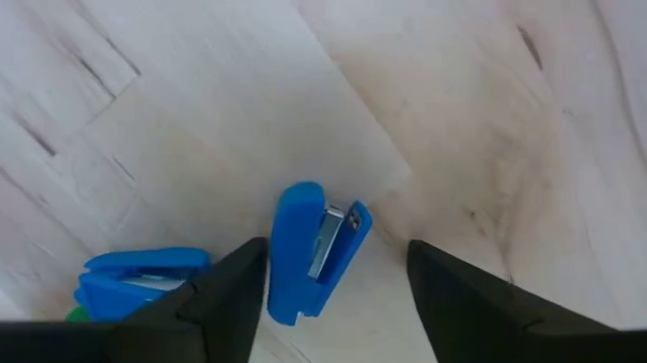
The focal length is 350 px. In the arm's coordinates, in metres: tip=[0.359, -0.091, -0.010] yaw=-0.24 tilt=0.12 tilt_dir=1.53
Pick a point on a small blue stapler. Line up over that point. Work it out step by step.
Small blue stapler: pixel (318, 233)
Spot straight below the gripper: (338, 252)
Gap right in the image ~ -0.007 m
Gap up in the image ~ 0.011 m
Image right, in the arm's axes = (cos(yaw), sin(yaw)) = (cos(-0.24), sin(-0.24)) = (0.971, -0.238)
Image up, in the arm's axes = (-sin(yaw), cos(yaw)) = (0.238, 0.971)
Move = gap right * image right + gap up * image up = -0.007 * (0.971, -0.238) + 0.011 * (0.238, 0.971) = (-0.004, 0.012) m
New position = tip + move = (0.359, -0.091) + (-0.004, 0.012) = (0.355, -0.079) m
Length of the move = sqrt((-0.004)**2 + 0.012**2) = 0.013 m
Lined up already (within 0.02 m)? 0.013 < 0.02, so yes
